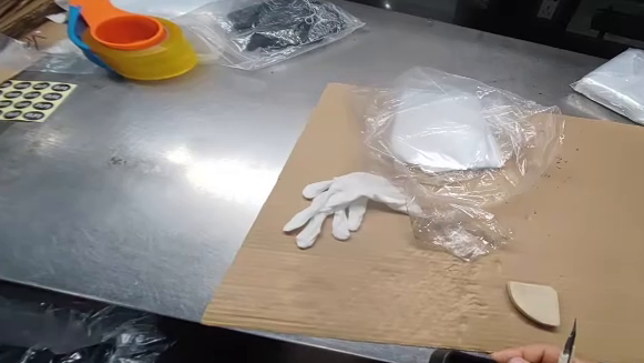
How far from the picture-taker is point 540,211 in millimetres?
370

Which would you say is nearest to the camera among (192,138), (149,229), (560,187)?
(560,187)

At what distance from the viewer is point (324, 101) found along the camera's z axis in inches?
21.26

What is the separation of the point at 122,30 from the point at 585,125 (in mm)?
641

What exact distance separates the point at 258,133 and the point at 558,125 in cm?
38.0

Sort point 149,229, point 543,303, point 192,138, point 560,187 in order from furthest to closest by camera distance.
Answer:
1. point 192,138
2. point 149,229
3. point 560,187
4. point 543,303

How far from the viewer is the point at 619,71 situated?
0.457 metres

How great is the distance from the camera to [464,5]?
81.5 centimetres

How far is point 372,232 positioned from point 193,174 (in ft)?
0.764

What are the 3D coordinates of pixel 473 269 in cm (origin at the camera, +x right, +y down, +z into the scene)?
(15.9, 12.7, 34.8)

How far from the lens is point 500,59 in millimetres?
553

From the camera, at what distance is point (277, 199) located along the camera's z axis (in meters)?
0.453

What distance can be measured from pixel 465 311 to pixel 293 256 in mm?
198

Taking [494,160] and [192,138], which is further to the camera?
[192,138]

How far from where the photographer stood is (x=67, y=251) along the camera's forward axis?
462mm

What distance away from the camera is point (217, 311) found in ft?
1.258

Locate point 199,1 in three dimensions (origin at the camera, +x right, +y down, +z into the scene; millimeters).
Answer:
(-170, -369, 687)

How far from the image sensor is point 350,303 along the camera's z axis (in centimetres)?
35.7

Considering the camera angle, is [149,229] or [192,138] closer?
[149,229]

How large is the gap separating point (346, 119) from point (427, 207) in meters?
0.209

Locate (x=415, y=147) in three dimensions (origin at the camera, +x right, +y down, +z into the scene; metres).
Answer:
(0.118, -0.058, 0.448)

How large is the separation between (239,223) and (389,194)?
0.169 m
